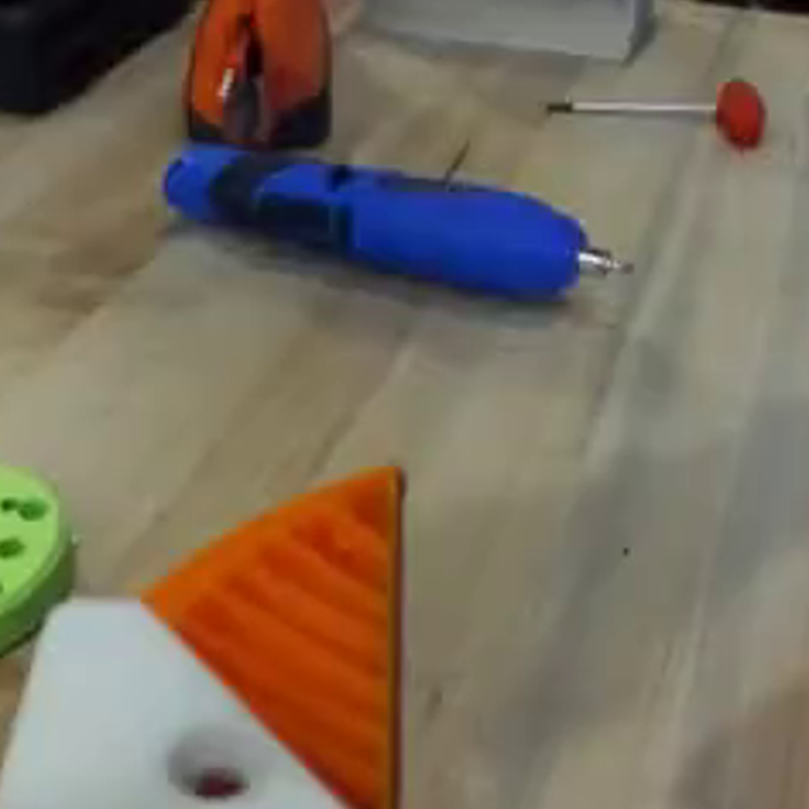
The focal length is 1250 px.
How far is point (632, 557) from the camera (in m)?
0.43
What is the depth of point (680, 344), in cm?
54.1
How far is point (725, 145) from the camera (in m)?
0.71
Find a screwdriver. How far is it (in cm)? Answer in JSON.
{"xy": [467, 234], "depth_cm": 54.5}
